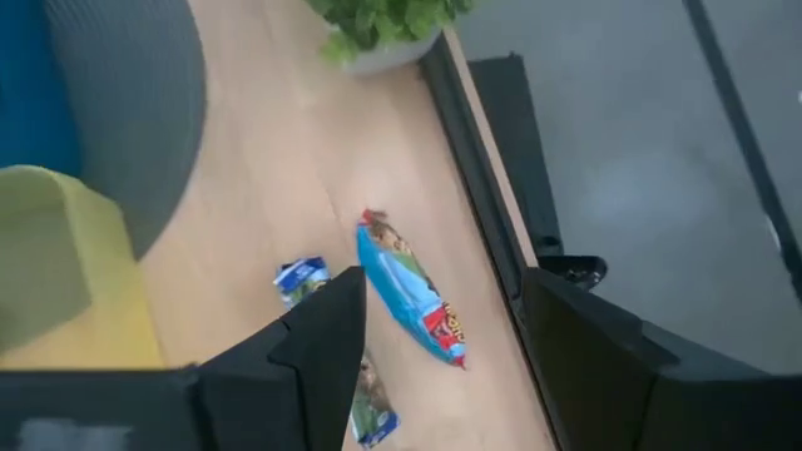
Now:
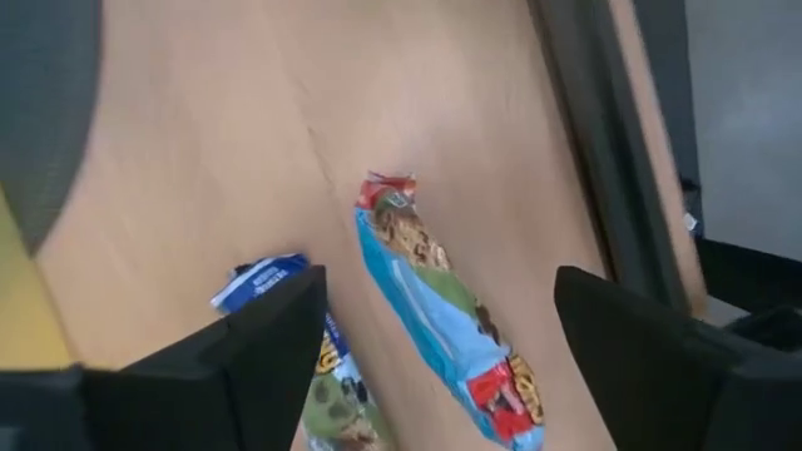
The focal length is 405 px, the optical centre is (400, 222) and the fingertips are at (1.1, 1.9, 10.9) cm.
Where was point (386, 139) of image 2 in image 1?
[370, 191]
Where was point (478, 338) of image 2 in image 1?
[429, 293]
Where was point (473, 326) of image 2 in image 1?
[426, 286]
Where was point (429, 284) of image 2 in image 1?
[403, 264]
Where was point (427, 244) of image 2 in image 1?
[400, 242]
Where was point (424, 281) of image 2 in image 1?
[400, 262]
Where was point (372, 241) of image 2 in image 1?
[368, 243]
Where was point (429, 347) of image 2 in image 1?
[401, 303]
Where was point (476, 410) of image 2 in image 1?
[428, 335]
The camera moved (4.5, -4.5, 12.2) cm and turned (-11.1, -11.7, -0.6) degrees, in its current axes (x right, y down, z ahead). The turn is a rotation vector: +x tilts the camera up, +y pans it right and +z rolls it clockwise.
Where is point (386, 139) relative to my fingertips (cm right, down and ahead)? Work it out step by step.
In image 1: (370, 191)
Lens distortion: small
With the camera's turn undone = (370, 191) rotated by (11.1, 11.7, 0.6) degrees = (454, 109)
Disparity in x = 454 − 386 = 68 px
Pixels from centre = 454 − 400 = 54 px
Depth = (focal length × move right − pixels from centre × move ahead) ÷ disparity = (405 × 4.5 − 54 × 12.2) ÷ 68 = (1822.5 − 658.8) ÷ 68 = 1163.7 ÷ 68 = 17.1 cm
Right of the camera = (x − centre x) × depth ÷ focal length = (386 − 400) × 17.1 ÷ 405 = -0.6 cm
Down from the camera = (y − centre y) × depth ÷ focal length = (139 − 222) × 17.1 ÷ 405 = -3.5 cm
From the fingertips = (right, down, depth) − fingertips = (-0.6, -3.5, 17.1) − (1.1, 1.9, 10.9) = (-1.7, -5.4, 6.2) cm
Is that point where the fingertips would close? no
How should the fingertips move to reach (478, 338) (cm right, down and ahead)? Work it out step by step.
In image 1: (429, 293)
Lens distortion: small
With the camera's turn undone = (429, 293) rotated by (11.1, 11.7, 0.6) degrees = (513, 215)
Disparity in y = 215 − 338 = -123 px
Pixels from centre = 215 − 222 = -7 px
Depth = (focal length × move down − pixels from centre × move ahead) ÷ disparity = (405 × (-4.5) − (-7) × 12.2) ÷ (-123) = (-1822.5 − (-85.4)) ÷ (-123) = -1737.1 ÷ (-123) = 14.1 cm
Right of the camera = (x − centre x) × depth ÷ focal length = (478 − 400) × 14.1 ÷ 405 = 2.7 cm
Down from the camera = (y − centre y) × depth ÷ focal length = (338 − 222) × 14.1 ÷ 405 = 4.0 cm
From the fingertips = (right, down, depth) − fingertips = (2.7, 4.0, 14.1) − (1.1, 1.9, 10.9) = (1.6, 2.1, 3.2) cm
Is that point where the fingertips would close? no
